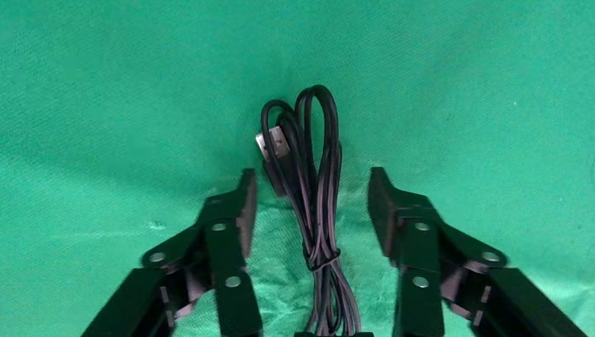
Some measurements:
Q: Along the viewing direction, how far away is pixel x=59, y=303?
(a) 0.16 metres (b) 0.32 metres (c) 0.63 metres
A: (a)
Q: Is it pixel x=148, y=78 or pixel x=401, y=153 that's farther from the camera?
(a) pixel x=401, y=153 (b) pixel x=148, y=78
A: (a)
Q: what is distance of pixel x=556, y=13 to the camera
(a) 0.58 metres (b) 0.15 metres (c) 0.37 metres (d) 0.23 metres
A: (b)
